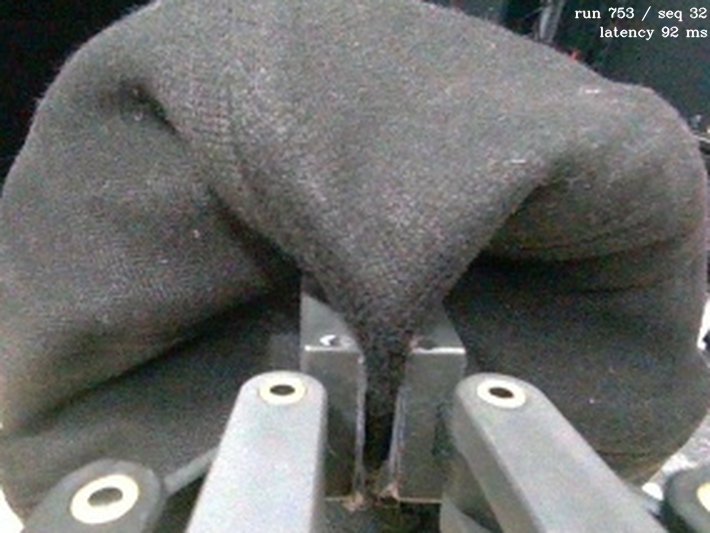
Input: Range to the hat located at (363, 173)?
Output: 8.4 centimeters
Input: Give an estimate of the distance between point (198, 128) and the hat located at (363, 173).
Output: 2.8 centimeters
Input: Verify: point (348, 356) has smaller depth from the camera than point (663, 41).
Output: Yep
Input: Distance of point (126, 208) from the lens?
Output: 9.3 centimeters
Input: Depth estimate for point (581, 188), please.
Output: 8.7 centimeters
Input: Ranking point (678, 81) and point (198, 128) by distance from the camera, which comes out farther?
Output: Point (678, 81)
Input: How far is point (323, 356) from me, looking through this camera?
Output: 7.9 centimeters
